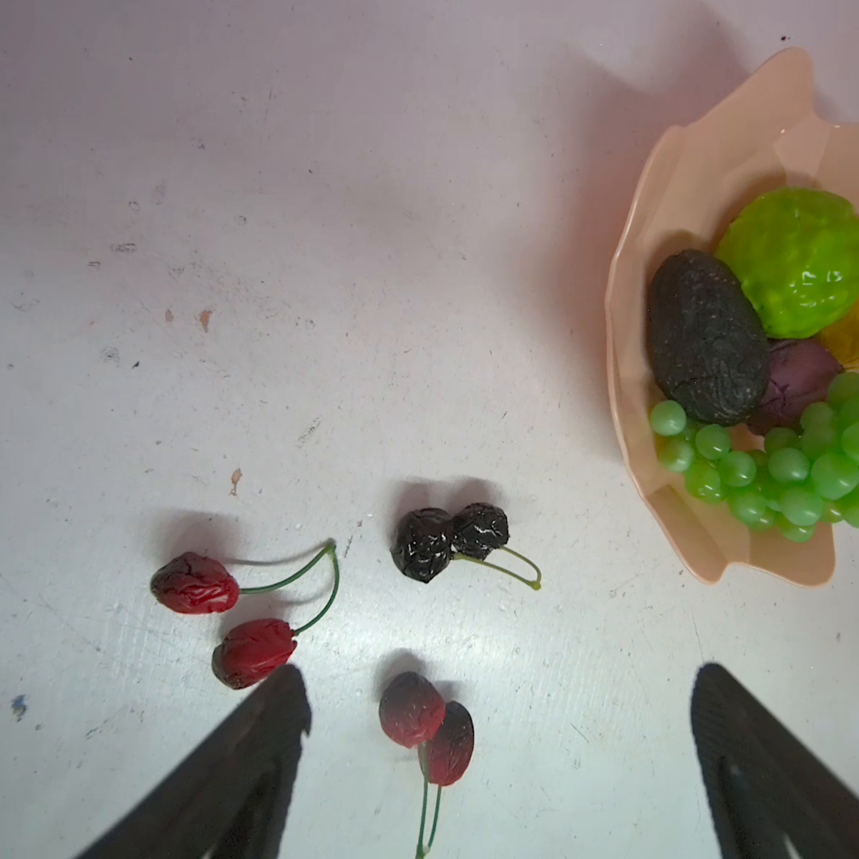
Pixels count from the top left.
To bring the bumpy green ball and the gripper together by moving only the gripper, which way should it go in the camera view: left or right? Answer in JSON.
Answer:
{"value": "right"}
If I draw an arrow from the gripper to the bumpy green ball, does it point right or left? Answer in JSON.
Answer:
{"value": "right"}
